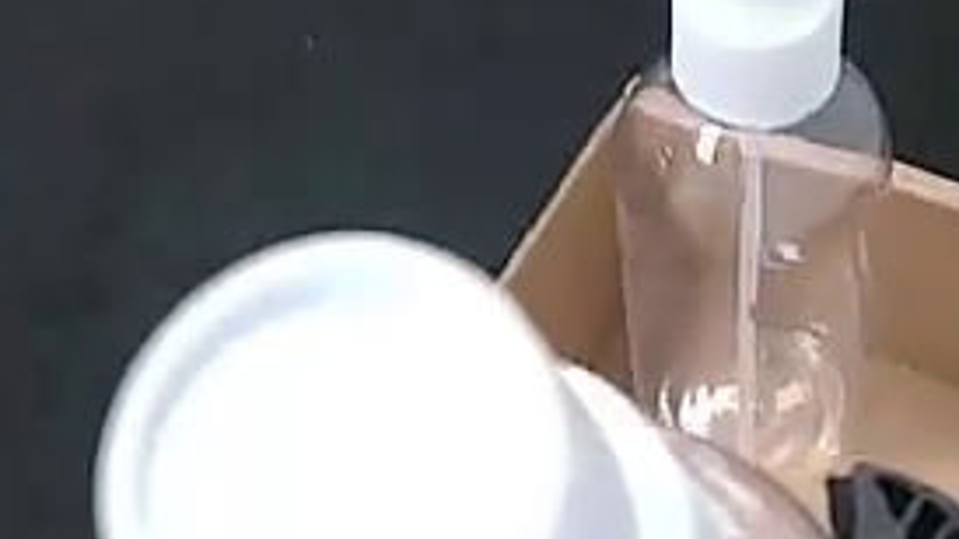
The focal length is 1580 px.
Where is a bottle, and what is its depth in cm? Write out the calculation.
Location: (750, 138)
Endpoints: (617, 134), (887, 134)
Span in the image = 887 − 617 = 270 px
Actual span ≈ 4.0 cm
Depth = focal length × actual span ÷ span in the image = 1580 × 4.0 ÷ 270 = 23.4 cm
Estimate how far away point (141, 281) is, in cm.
32.7
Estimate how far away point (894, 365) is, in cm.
30.8
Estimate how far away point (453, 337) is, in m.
0.08
